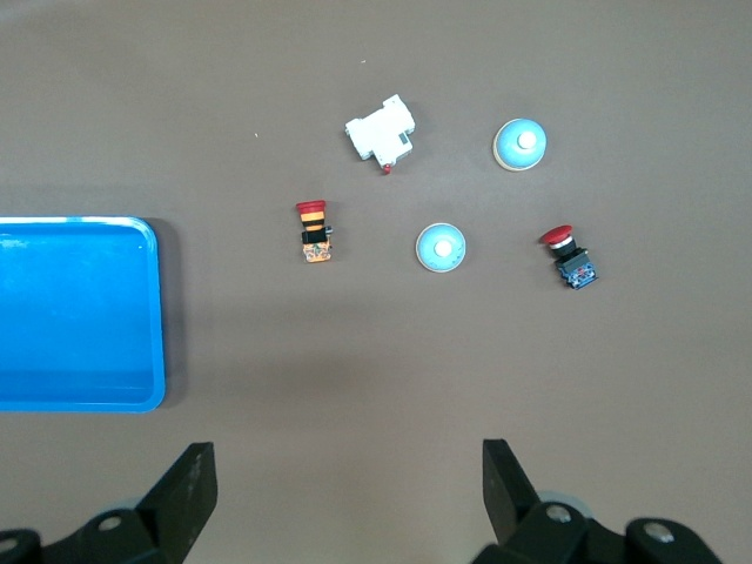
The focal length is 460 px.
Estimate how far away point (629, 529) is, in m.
0.099
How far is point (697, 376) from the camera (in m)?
0.604
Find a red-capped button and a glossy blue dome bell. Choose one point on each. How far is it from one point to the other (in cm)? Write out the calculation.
Red-capped button: pixel (562, 232), depth ~ 56.6 cm
Glossy blue dome bell: pixel (521, 140), depth ~ 54.6 cm
Difference in the image plane ~ 12.3 cm
Depth difference = 56.6 - 54.6 = 2.0 cm
Distance = sqrt(difference in the image plane**2 + depth difference**2) = sqrt(12.3**2 + 2.0**2) = 12.5 cm
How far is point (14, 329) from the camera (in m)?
0.630
